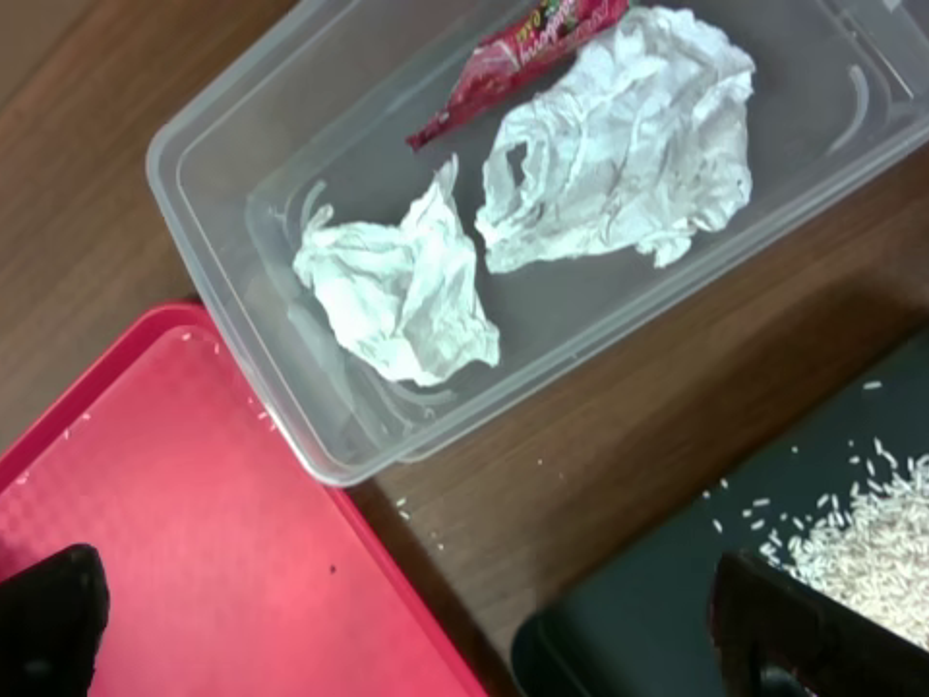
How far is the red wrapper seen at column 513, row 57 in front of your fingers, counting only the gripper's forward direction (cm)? about 27.7 cm
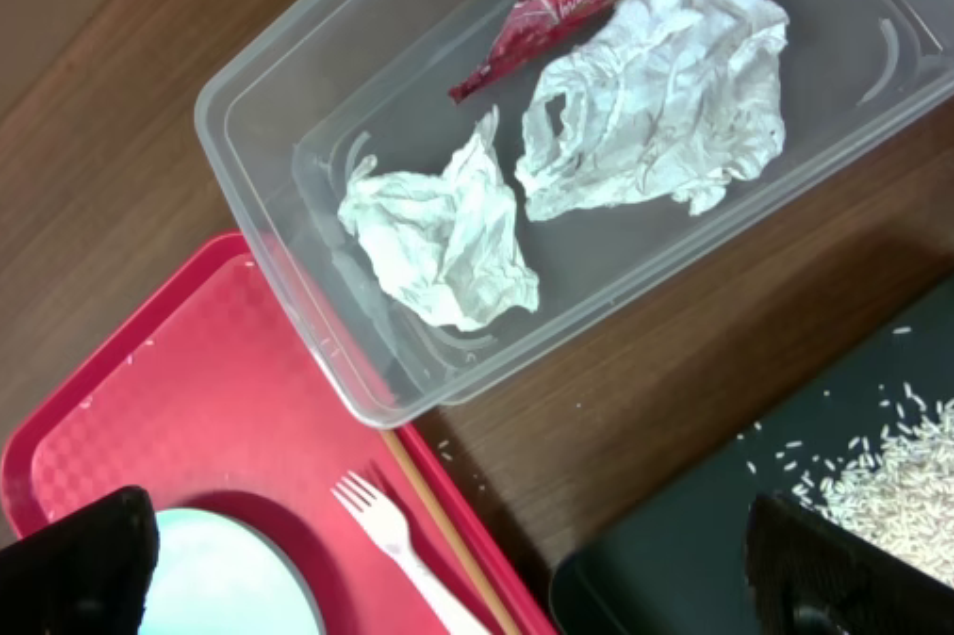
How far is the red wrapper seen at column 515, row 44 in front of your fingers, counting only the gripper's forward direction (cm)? about 27.6 cm
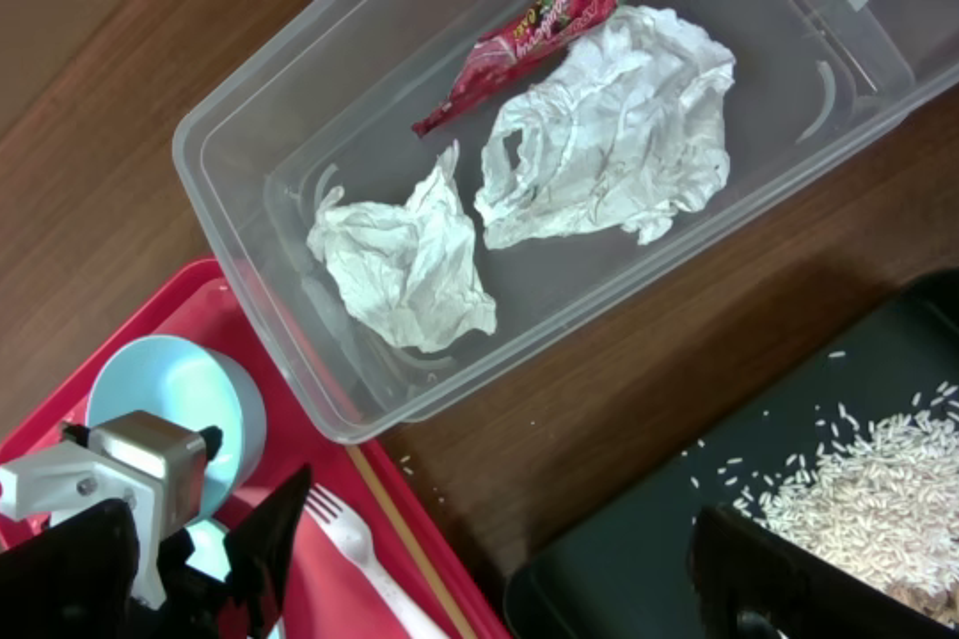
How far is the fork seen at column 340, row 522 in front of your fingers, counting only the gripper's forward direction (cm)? about 20.0 cm
